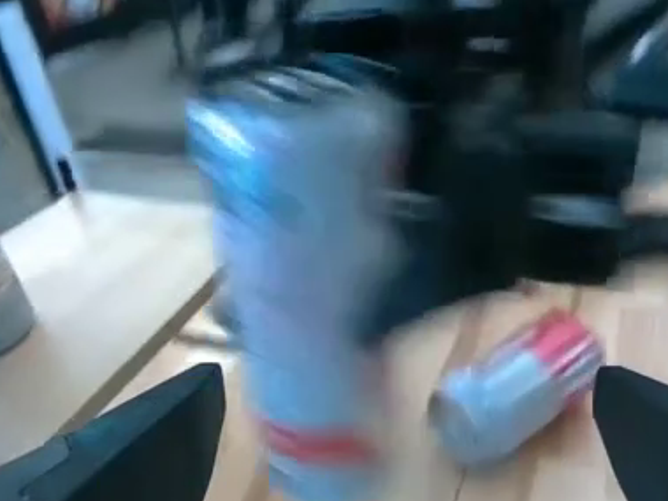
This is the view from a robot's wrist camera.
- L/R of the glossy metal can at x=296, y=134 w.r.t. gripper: left
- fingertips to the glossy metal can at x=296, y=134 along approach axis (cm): 4
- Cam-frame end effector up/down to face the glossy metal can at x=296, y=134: up
